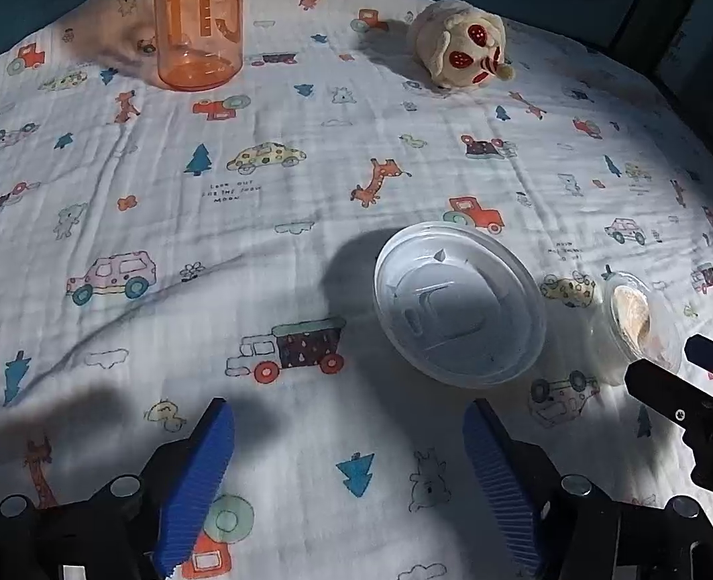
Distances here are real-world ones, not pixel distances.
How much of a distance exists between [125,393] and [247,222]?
0.11 meters

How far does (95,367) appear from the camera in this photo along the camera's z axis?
16.2 centimetres

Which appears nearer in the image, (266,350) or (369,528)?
(369,528)

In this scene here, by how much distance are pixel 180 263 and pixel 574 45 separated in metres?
0.65

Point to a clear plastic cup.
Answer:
(632, 316)

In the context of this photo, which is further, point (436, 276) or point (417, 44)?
point (417, 44)

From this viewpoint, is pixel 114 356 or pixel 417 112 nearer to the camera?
pixel 114 356

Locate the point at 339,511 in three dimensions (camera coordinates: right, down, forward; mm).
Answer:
(-6, 90, 152)

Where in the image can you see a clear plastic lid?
(458, 303)

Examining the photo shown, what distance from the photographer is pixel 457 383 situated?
0.18 meters

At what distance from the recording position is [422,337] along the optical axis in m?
0.20

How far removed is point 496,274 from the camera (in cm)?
22.7

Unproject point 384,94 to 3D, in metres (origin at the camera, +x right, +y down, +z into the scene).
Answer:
(0.024, -0.165, 0.322)

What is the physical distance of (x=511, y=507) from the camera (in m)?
0.08

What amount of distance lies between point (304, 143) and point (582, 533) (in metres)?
0.27

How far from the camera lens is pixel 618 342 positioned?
0.18 m

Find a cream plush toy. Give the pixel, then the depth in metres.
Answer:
[461,43], 0.302 metres

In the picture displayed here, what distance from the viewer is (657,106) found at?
1.684 ft

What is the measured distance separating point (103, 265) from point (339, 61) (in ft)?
0.92

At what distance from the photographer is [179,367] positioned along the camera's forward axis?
17.2cm
